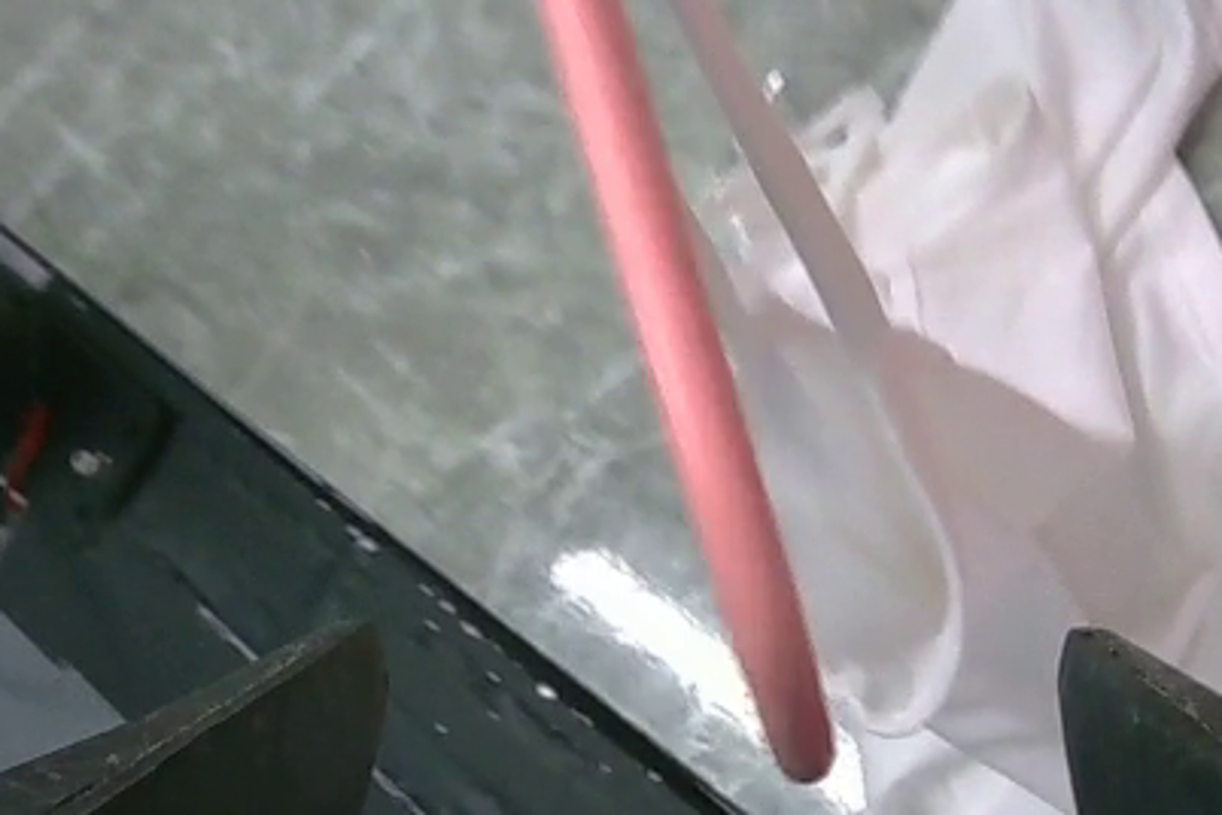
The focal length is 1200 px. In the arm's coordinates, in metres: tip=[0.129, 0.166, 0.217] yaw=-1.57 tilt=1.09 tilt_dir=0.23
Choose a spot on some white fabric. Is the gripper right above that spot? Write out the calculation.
White fabric: pixel (1080, 436)
Spot straight below the gripper: (1039, 687)
Offset right in the picture ~ 0.016 m
Offset up in the picture ~ 0.070 m
Picture right, in the arm's axes = (cos(yaw), sin(yaw)) = (cos(-1.57), sin(-1.57)) = (0.001, -1.000)
Picture up, in the arm's axes = (-sin(yaw), cos(yaw)) = (1.000, 0.001)
Move = offset right * picture right + offset up * picture up = 0.016 * (0.001, -1.000) + 0.070 * (1.000, 0.001) = (0.070, -0.016) m
Target = tip + move = (0.129, 0.166) + (0.070, -0.016) = (0.199, 0.150) m
Length of the move = sqrt(0.070**2 + (-0.016)**2) = 0.072 m
Lined up (within 0.02 m)? 0.072 >= 0.02, so no
